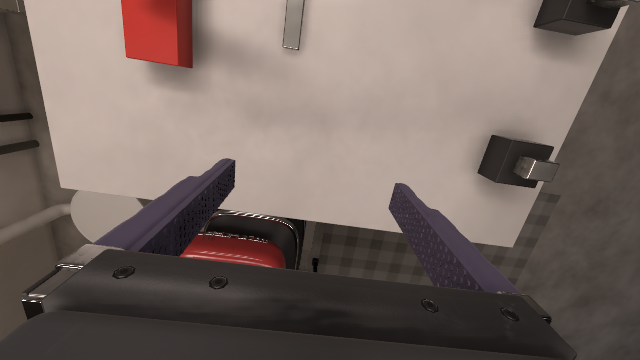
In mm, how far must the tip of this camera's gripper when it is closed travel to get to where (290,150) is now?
239

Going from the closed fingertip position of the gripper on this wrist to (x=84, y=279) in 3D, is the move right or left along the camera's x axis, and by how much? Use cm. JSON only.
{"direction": "left", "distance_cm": 5.3}

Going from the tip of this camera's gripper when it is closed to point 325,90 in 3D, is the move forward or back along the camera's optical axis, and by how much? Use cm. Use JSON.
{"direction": "forward", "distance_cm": 19.6}

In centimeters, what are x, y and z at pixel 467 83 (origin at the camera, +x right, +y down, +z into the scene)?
(23.4, -15.3, 40.4)

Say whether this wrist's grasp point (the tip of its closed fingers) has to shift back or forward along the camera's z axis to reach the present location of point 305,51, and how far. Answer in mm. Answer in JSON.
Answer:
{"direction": "forward", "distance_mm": 177}

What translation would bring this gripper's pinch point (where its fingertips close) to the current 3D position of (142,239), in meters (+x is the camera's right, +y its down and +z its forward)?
(-0.063, 0.018, -0.113)

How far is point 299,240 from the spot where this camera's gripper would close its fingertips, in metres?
0.765

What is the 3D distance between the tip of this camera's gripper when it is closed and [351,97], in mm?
248

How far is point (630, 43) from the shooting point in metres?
1.273

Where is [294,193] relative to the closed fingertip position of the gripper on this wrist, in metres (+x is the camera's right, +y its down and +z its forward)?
(-0.042, 0.021, 0.255)

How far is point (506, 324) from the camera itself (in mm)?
70

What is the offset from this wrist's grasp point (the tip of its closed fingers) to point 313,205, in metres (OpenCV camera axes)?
(-0.008, 0.043, 0.264)

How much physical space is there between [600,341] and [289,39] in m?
3.107

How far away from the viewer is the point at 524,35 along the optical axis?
1.252ft

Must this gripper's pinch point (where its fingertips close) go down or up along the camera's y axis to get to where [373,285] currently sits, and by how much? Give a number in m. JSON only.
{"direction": "down", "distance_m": 0.027}

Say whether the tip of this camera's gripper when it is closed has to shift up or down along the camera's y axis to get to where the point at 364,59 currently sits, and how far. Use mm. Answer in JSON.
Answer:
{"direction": "up", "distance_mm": 189}

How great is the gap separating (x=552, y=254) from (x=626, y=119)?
2.924 feet

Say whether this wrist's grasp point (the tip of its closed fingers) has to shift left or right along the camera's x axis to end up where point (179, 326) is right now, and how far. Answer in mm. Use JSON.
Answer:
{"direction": "left", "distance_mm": 26}

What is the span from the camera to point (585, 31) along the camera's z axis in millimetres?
359

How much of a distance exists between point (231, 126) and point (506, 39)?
0.446 m
